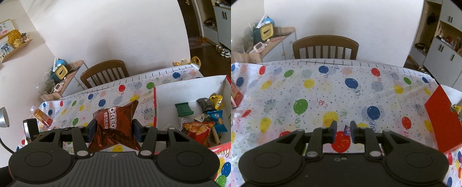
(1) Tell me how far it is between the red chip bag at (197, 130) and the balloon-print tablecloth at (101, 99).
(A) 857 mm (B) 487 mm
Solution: (B) 487 mm
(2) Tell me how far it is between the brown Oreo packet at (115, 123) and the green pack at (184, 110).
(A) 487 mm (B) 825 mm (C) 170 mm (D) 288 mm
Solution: (D) 288 mm
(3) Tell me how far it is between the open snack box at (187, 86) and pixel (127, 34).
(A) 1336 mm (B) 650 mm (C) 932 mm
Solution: (C) 932 mm
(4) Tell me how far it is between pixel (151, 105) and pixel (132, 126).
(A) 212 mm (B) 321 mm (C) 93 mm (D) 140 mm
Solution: (B) 321 mm
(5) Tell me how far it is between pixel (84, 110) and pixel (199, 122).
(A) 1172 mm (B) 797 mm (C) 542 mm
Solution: (C) 542 mm
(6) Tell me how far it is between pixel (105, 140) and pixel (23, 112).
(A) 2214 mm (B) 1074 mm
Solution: (B) 1074 mm
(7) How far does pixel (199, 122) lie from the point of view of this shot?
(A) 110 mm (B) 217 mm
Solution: (B) 217 mm
